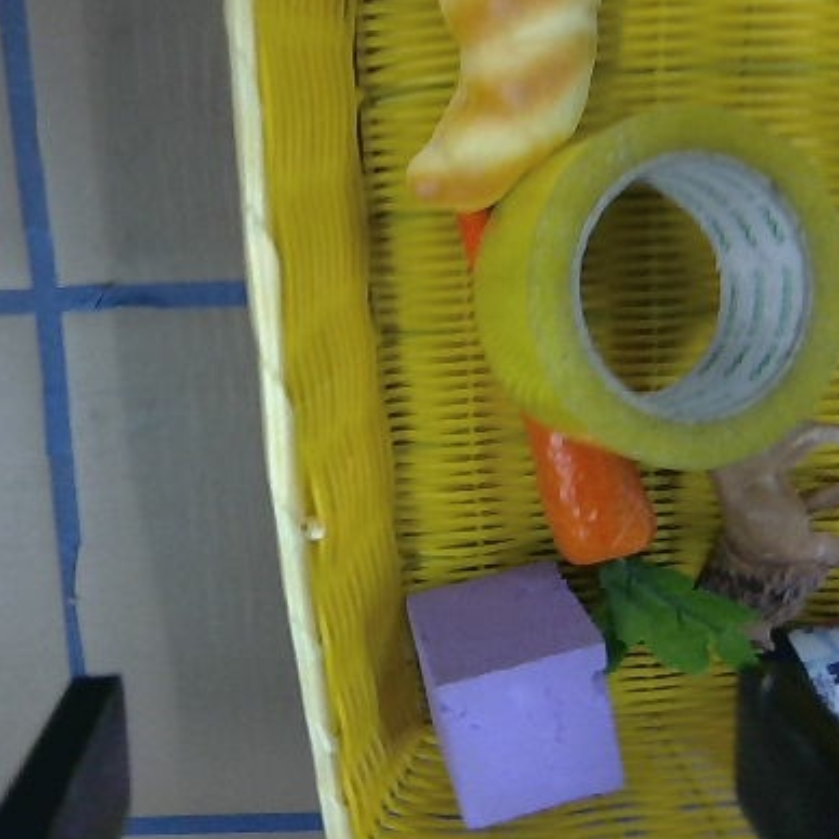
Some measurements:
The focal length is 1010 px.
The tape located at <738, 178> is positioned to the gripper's right.
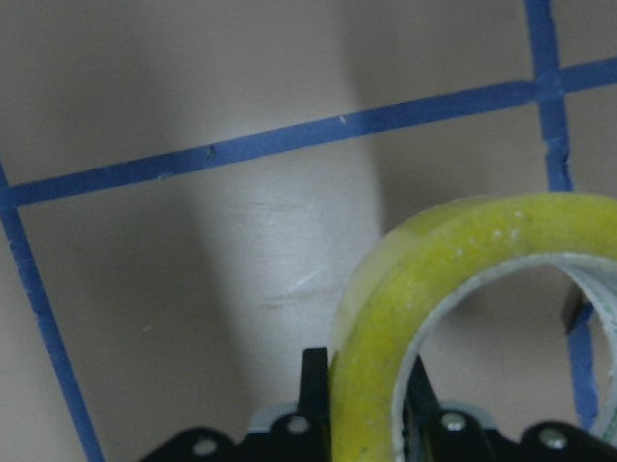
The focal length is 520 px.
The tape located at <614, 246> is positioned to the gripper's right.
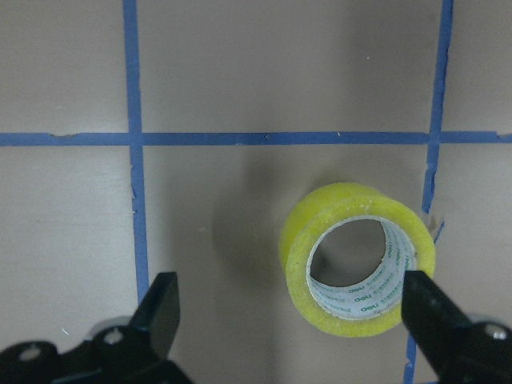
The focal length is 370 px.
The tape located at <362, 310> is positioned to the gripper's right.
